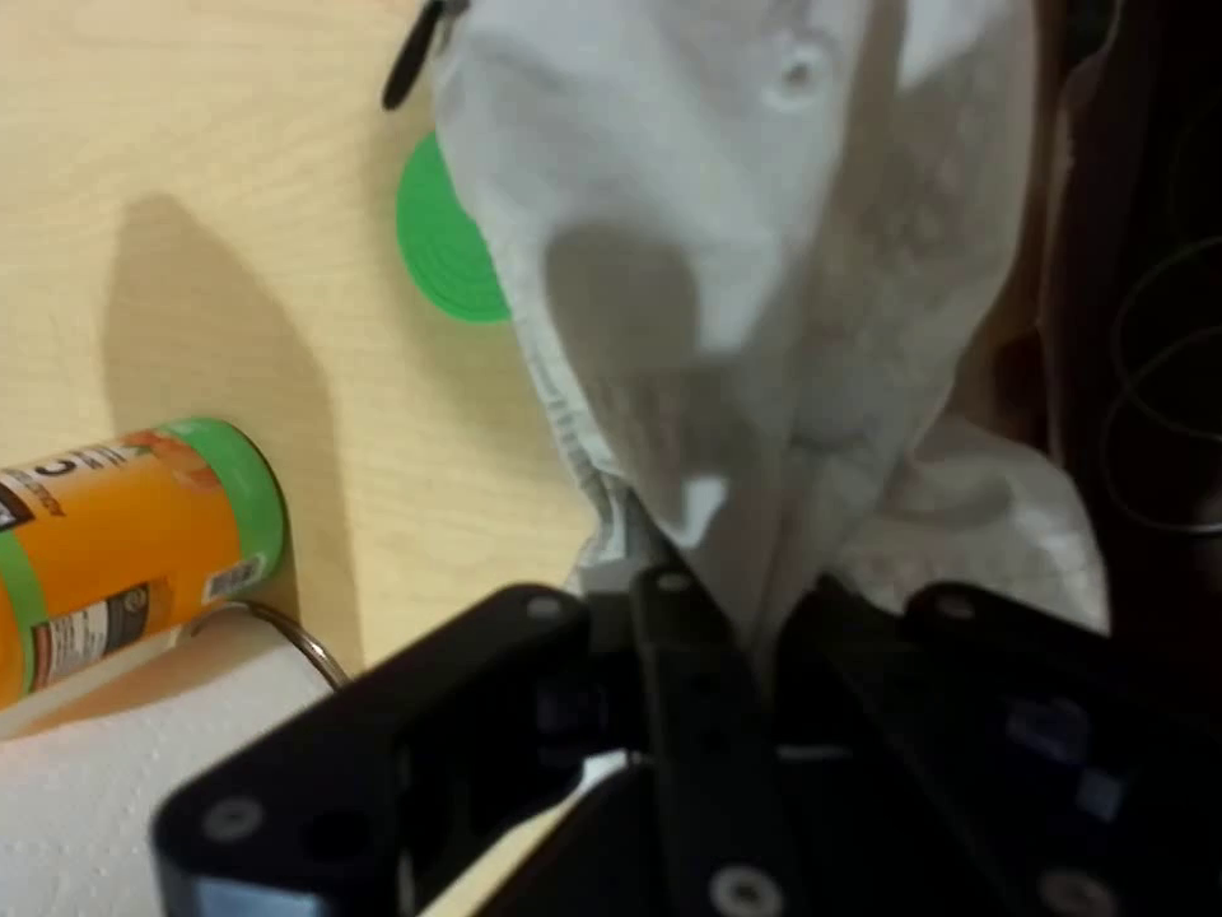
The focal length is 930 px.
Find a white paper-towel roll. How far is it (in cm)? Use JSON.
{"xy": [10, 832], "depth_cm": 33.4}
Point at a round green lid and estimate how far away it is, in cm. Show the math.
Location: (441, 240)
Opposite edges: (405, 166), (476, 321)
Apparent size = sqrt((476 - 405)^2 + (321 - 166)^2) = 170 px
Real size: about 6.1 cm
Depth = focal length * real size / apparent size = 930 * 6.1 / 170 = 33.4 cm
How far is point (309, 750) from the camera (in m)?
0.10
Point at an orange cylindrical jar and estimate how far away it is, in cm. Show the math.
Location: (33, 564)
Opposite edges: (9, 466), (76, 670)
Apparent size = sqrt((76 - 9)^2 + (670 - 466)^2) = 215 px
Real size: about 8.5 cm
Depth = focal length * real size / apparent size = 930 * 8.5 / 215 = 36.8 cm
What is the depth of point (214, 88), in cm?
40.1
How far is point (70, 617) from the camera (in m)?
0.36
